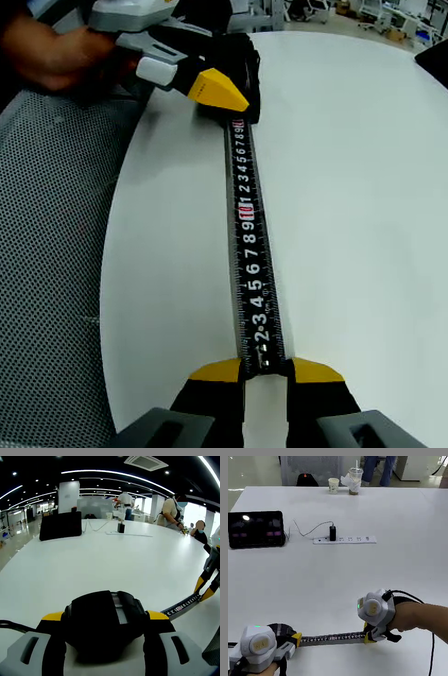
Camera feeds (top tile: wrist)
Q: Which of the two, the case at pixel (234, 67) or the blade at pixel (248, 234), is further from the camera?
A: case
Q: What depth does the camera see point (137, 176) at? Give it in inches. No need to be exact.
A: 8
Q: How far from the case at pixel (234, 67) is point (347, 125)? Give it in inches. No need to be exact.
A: 5
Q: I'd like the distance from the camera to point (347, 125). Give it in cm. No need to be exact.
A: 19
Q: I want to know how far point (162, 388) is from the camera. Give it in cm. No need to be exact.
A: 12
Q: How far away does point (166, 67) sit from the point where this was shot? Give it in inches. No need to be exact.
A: 6
